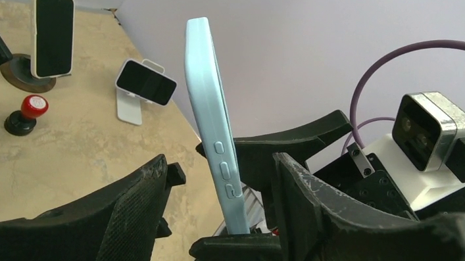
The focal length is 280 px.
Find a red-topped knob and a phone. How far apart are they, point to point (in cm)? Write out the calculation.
Red-topped knob: at (34, 108), depth ≈ 44.5 cm
Phone: at (51, 6), depth ≈ 47.9 cm
Gap in the image plane ≈ 17.5 cm
Depth gap = 47.9 - 44.5 = 3.4 cm
Distance = sqrt(gap in the image plane^2 + depth gap^2) = sqrt(17.5^2 + 3.4^2) = 17.8 cm
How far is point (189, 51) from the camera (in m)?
0.108
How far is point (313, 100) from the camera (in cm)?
78.6
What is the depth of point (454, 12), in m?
0.628
